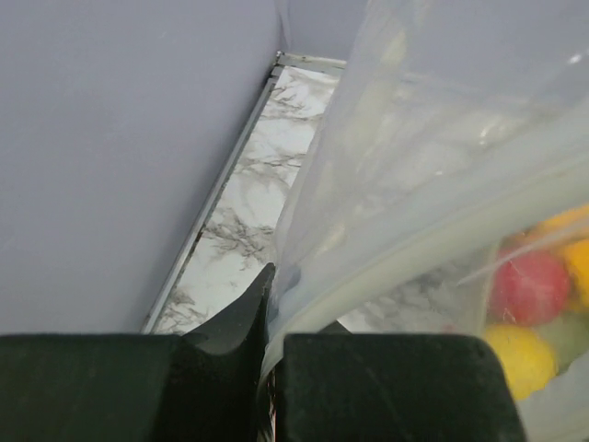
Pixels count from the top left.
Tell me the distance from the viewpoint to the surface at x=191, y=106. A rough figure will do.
It's about 0.52 m away.

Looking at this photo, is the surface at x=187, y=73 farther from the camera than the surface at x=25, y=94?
Yes

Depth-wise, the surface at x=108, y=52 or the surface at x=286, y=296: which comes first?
The surface at x=286, y=296 is nearer.

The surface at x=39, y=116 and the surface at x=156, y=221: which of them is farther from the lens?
The surface at x=156, y=221.

